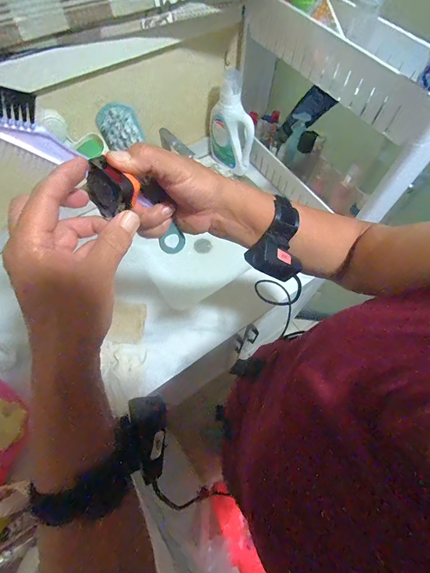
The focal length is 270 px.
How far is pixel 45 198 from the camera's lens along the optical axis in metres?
0.186

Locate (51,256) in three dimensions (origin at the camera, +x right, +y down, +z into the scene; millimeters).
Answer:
(-109, -20, 182)

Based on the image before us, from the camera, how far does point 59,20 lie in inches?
17.95

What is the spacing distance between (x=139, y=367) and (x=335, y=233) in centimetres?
46.9

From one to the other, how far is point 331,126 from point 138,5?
1.652 feet

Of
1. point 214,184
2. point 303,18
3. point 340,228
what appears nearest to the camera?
point 214,184

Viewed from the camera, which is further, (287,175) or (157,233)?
(287,175)

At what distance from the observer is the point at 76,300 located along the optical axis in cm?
19.1

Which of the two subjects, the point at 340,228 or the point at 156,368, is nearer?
the point at 340,228

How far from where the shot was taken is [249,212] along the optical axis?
0.969 feet

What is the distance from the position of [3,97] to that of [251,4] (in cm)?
63.4

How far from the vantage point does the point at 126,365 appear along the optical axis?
1.899ft

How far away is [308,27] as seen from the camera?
0.525 m

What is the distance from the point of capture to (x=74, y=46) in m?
0.498

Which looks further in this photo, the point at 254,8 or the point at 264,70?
the point at 264,70

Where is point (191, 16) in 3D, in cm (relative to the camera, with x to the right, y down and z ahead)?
(-4.7, -53.5, 53.6)

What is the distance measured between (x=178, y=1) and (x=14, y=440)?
3.045 feet

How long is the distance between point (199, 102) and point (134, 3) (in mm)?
315

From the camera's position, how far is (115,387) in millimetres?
564

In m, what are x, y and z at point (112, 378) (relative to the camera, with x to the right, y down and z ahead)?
(-0.215, 0.192, 0.569)

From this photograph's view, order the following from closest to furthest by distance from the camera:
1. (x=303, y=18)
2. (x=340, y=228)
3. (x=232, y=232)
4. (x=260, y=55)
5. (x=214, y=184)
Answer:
(x=214, y=184) < (x=232, y=232) < (x=340, y=228) < (x=303, y=18) < (x=260, y=55)

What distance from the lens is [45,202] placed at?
0.186 m

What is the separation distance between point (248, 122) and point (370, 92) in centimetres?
30.7
